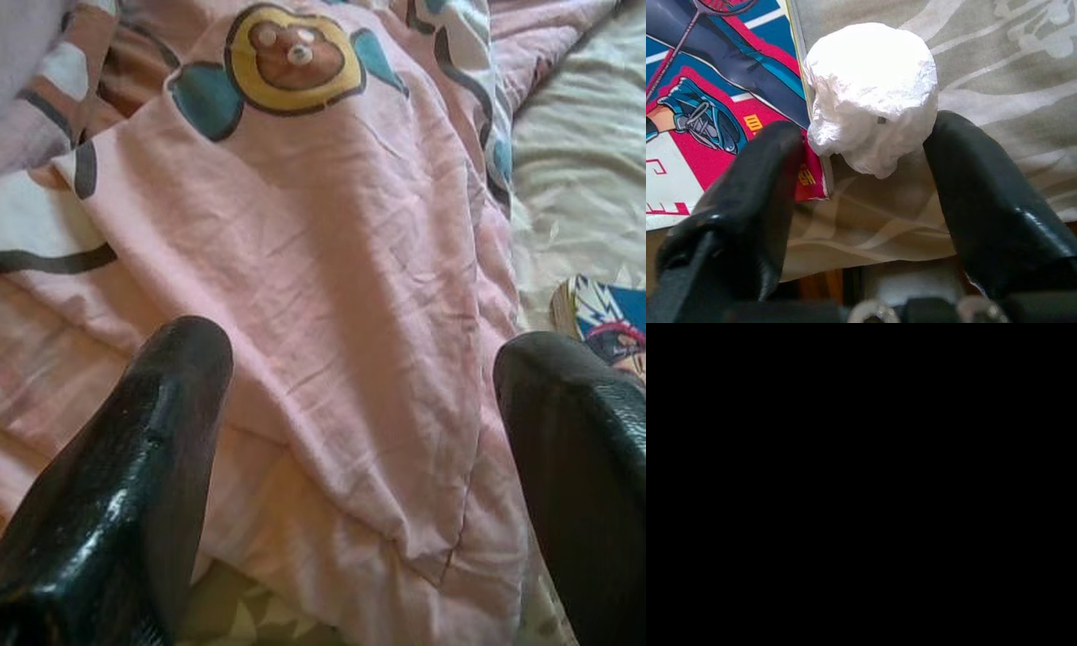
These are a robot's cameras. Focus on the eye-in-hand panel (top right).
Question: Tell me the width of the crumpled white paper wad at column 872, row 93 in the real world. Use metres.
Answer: 0.040m.

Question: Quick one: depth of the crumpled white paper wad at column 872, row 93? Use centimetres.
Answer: 7.5cm.

